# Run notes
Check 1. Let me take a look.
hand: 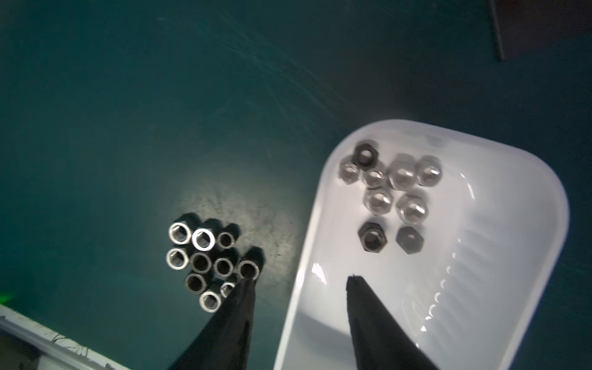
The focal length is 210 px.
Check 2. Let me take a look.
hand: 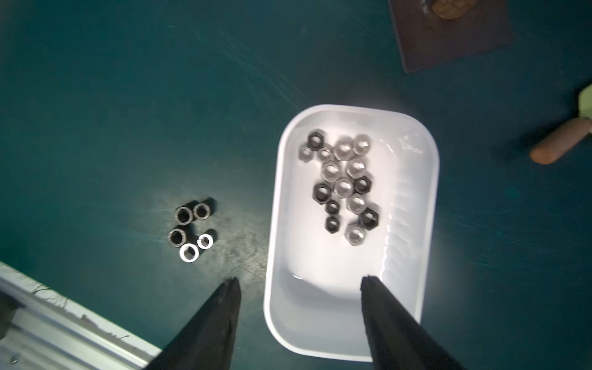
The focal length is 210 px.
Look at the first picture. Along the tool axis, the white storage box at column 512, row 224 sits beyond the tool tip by 77 millimetres.
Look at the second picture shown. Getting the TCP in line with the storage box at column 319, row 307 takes 32 millimetres to the right and 174 millimetres down.
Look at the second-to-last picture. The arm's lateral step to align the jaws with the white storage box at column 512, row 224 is 180 millimetres to the right.
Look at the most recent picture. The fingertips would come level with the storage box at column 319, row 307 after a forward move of 112 millimetres.
